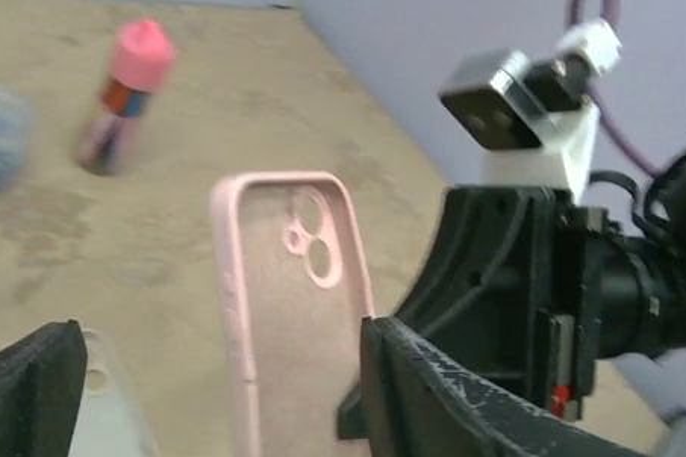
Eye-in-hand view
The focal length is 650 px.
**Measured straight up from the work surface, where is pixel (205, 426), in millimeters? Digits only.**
0

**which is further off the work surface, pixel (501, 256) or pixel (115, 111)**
pixel (501, 256)

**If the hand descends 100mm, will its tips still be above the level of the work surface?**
yes

